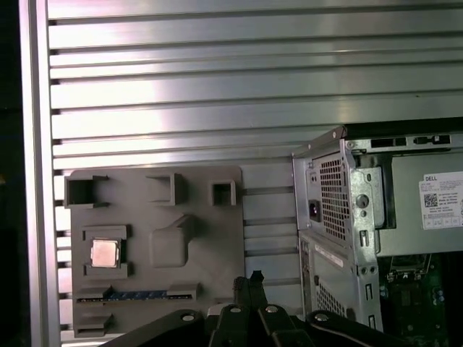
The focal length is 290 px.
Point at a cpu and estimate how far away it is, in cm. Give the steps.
Pixel: (105, 253)
Endpoints: (90, 252), (118, 253)
Size in the image = √((118 − 90)² + (253 − 252)²) = 28 px
Real size ≈ 3.5 cm
Depth = focal length × real size ÷ size in the image = 290 × 3.5 ÷ 28 = 36.2 cm
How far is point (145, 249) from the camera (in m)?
0.36
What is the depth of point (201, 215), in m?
0.37
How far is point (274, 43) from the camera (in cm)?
38.2
